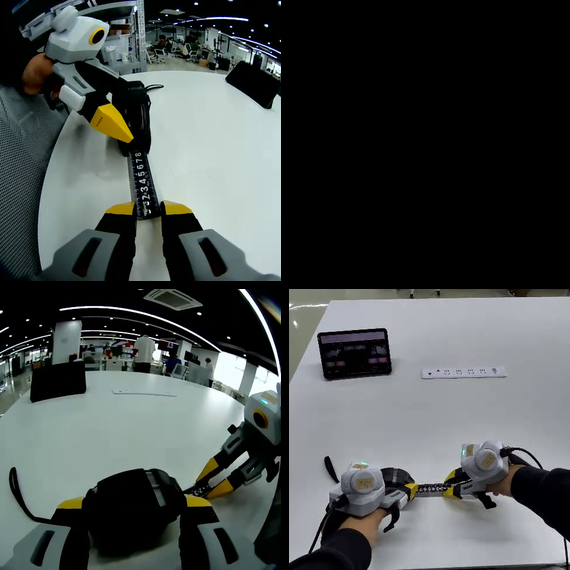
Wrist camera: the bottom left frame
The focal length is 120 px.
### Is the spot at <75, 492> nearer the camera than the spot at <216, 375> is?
yes

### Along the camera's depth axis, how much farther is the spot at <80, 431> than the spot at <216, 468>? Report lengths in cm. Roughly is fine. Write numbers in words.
eight centimetres

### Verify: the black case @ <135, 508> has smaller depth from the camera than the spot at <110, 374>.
yes

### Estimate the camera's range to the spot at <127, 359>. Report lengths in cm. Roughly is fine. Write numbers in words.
three hundred twenty-four centimetres

